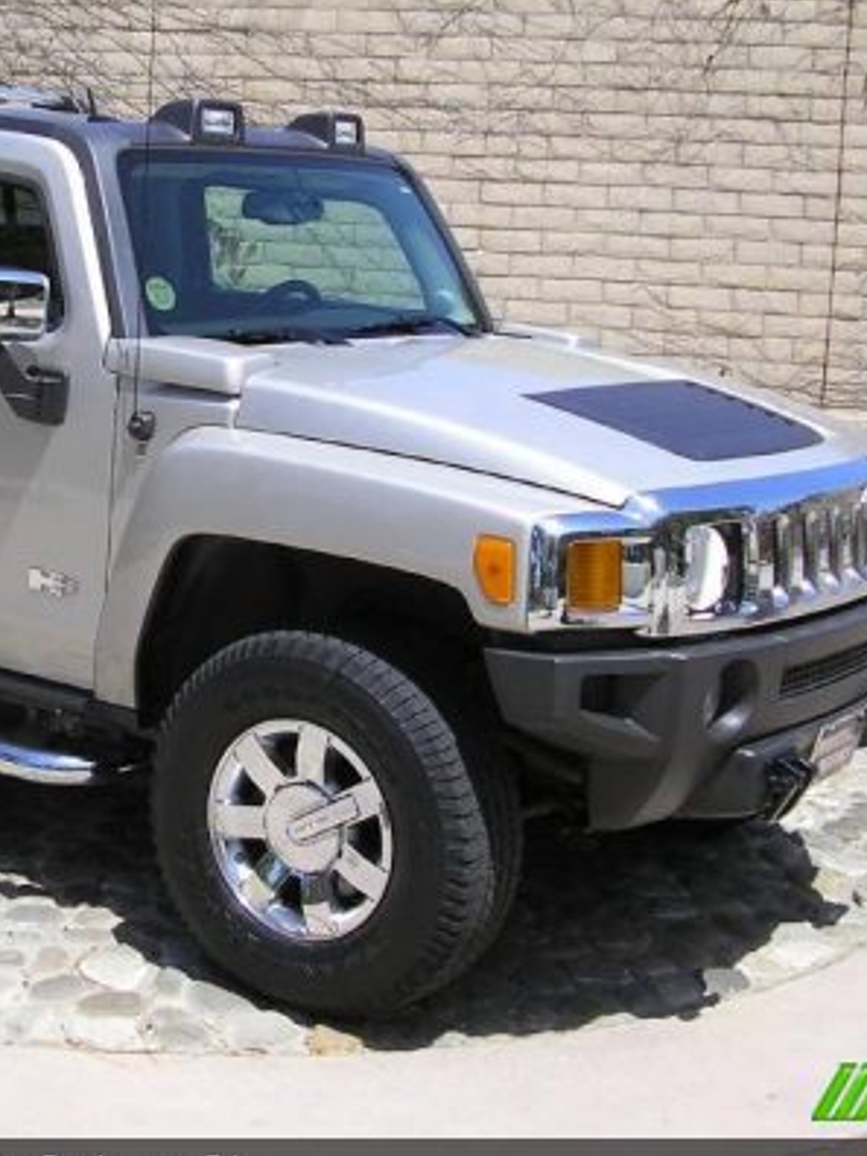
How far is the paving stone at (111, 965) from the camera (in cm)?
445.7
